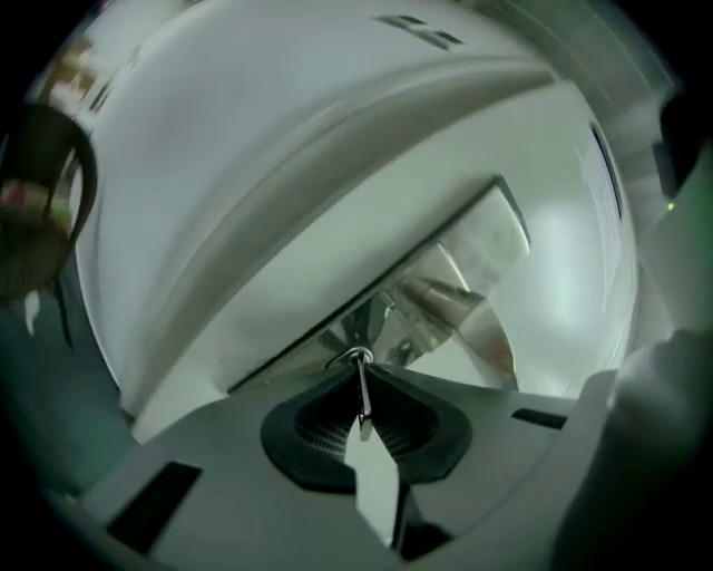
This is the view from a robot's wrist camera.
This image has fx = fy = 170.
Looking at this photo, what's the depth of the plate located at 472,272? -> approximately 11.0 cm
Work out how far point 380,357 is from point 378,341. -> approximately 1.3 cm
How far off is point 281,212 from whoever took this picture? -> approximately 15.2 cm
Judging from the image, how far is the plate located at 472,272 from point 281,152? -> approximately 23.0 cm
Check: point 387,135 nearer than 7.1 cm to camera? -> nope
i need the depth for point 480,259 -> approximately 11.0 cm
